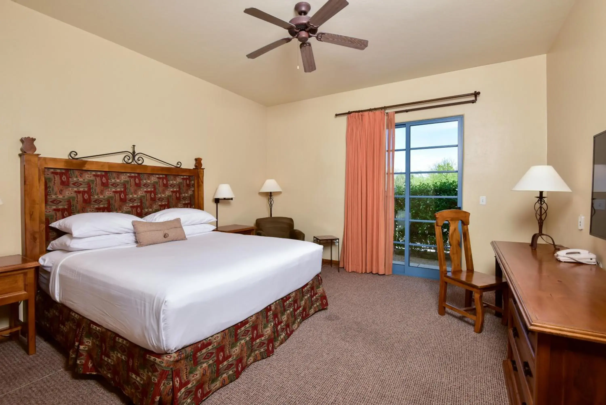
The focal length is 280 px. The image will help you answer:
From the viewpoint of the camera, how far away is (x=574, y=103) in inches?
96.7

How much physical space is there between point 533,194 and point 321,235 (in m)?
2.96

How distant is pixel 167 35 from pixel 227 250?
235 cm

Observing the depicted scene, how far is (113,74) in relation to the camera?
3.09 metres

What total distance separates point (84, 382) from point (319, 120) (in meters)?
4.36

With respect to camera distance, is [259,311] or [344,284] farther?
[344,284]

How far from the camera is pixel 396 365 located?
203 centimetres

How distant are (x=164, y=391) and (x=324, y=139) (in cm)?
410

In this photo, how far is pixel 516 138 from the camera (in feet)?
11.5

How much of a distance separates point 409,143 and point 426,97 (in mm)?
671

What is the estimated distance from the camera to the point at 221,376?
1792 millimetres

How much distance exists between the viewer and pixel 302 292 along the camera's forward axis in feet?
8.77

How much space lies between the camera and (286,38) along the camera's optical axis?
244 centimetres

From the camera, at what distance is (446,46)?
3.16 meters

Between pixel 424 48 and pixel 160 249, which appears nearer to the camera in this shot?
pixel 160 249

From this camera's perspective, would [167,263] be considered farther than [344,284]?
No

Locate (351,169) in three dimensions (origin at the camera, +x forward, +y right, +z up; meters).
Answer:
(4.51, 0.77, 0.53)

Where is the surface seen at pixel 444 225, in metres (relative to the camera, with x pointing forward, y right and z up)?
(4.04, 2.03, -0.33)

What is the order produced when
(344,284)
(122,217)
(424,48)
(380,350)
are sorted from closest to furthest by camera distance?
(380,350) → (122,217) → (424,48) → (344,284)

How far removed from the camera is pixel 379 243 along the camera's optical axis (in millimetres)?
4242

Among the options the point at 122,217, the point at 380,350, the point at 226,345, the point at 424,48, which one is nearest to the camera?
the point at 226,345

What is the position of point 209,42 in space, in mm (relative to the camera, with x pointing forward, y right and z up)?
(3082, -1029, 1751)

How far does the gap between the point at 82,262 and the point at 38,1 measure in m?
2.29
